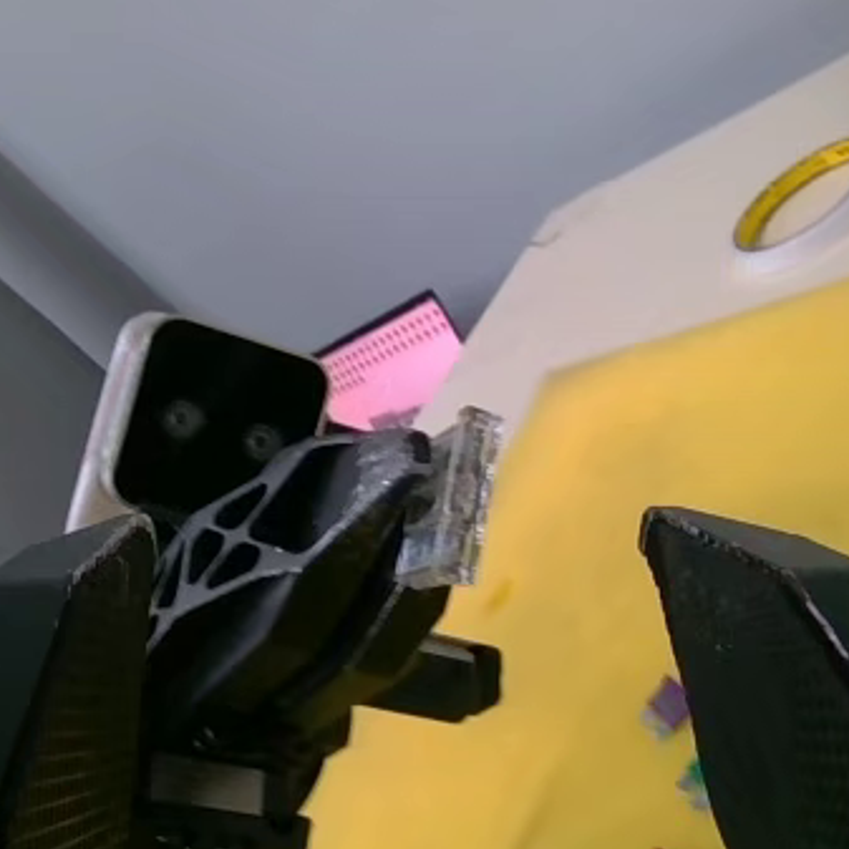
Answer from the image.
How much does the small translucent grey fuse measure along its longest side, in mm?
20
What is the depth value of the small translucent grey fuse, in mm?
108
